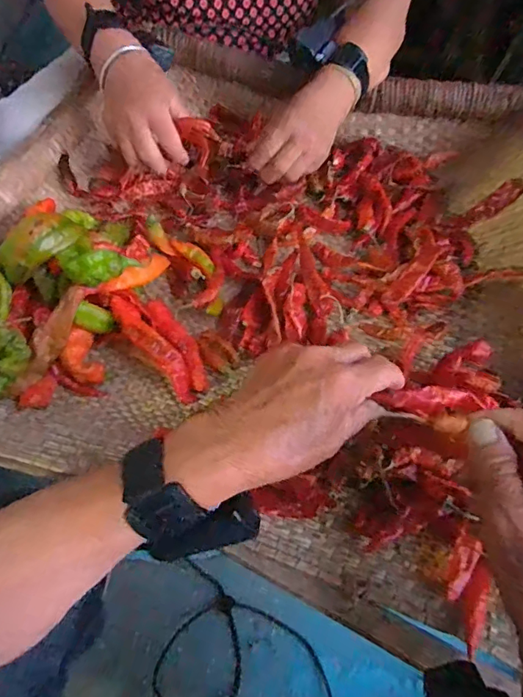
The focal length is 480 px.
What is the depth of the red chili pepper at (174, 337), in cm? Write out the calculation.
Edge pixels: (153, 299), (207, 388)
Physical span ≈ 10.3 cm
Apparent span = √((207 − 153)² + (388 − 299)²) = 104 px
Depth = focal length × physical span ÷ apparent span = 480 × 10.3 ÷ 104 = 47.5 cm
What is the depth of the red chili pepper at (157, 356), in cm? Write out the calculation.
Edge pixels: (108, 300), (196, 398)
Physical span ≈ 12.4 cm
Apparent span = √((196 − 108)² + (398 − 300)²) = 132 px
Depth = focal length × physical span ÷ apparent span = 480 × 12.4 ÷ 132 = 45.1 cm
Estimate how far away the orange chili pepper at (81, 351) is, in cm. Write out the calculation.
Edge pixels: (81, 328), (81, 384)
Physical span ≈ 5.2 cm
Apparent span = 384 − 328 = 56 px
Depth = focal length × physical span ÷ apparent span = 480 × 5.2 ÷ 56 = 44.6 cm
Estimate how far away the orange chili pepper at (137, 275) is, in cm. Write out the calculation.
Edge pixels: (98, 292), (166, 257)
Physical span ≈ 7.8 cm
Apparent span = √((166 − 98)² + (292 − 257)²) = 76 px
Depth = focal length × physical span ÷ apparent span = 480 × 7.8 ÷ 76 = 49.3 cm
